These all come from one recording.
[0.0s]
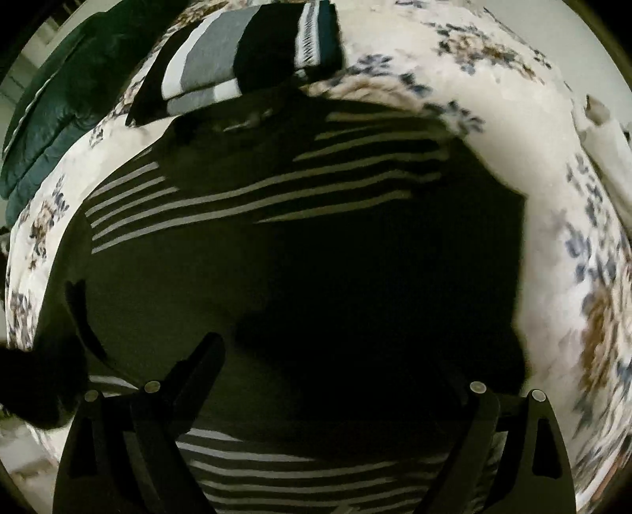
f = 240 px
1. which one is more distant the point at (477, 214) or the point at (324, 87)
the point at (324, 87)
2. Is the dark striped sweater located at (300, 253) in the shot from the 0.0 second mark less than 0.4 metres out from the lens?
yes
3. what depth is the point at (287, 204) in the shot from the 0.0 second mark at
0.165 metres
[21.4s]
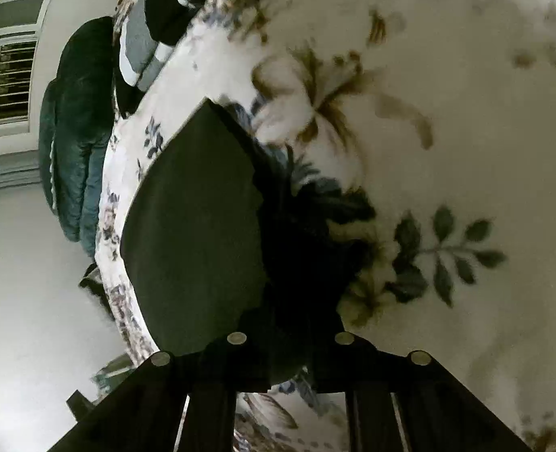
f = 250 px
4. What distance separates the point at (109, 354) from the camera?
1.315 metres
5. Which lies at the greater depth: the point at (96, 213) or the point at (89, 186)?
the point at (96, 213)
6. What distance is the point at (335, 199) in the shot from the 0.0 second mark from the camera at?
0.162 metres
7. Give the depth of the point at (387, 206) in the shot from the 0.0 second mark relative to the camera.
0.157 metres
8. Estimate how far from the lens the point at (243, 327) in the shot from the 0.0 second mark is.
0.151 metres
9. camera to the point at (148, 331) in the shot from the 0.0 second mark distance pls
0.158 metres
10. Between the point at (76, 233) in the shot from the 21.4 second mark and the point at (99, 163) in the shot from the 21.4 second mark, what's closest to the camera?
the point at (99, 163) in the shot from the 21.4 second mark
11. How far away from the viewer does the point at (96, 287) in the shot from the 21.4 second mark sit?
1.454 metres
